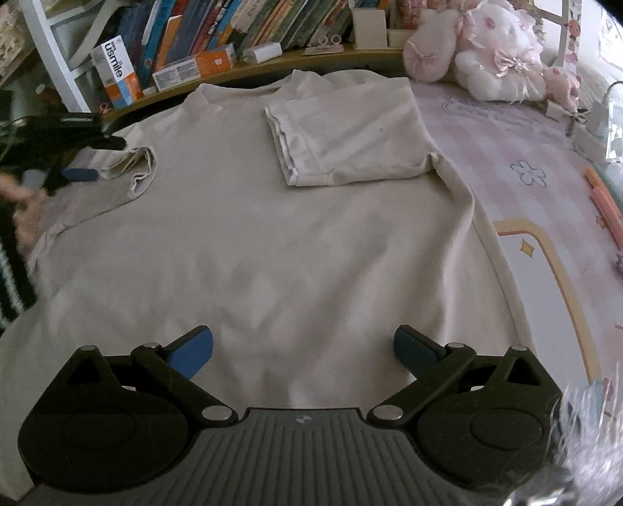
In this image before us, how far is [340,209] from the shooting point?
8.24 inches

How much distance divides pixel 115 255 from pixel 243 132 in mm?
193

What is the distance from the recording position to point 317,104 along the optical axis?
31.9 centimetres

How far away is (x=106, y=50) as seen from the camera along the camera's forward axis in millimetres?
315

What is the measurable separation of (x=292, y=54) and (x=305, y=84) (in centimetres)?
10.2

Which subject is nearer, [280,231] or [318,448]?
[318,448]

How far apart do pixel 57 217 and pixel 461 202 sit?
0.483 meters

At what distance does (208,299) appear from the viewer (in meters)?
0.183

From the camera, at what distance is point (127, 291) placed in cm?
19.9

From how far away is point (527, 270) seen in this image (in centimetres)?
15.7

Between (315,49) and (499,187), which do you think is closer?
(499,187)

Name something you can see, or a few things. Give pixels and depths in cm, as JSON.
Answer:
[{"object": "pink mat", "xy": [526, 156], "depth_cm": 22.4}]

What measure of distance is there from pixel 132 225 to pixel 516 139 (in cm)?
42.2

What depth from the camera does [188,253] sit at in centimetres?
21.1

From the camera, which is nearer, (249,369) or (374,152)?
(249,369)

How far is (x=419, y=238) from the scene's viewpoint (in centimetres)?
18.5

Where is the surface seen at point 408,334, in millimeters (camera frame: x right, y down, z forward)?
(46, 32, 116)

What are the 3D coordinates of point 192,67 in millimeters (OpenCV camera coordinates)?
(-182, -323, 385)
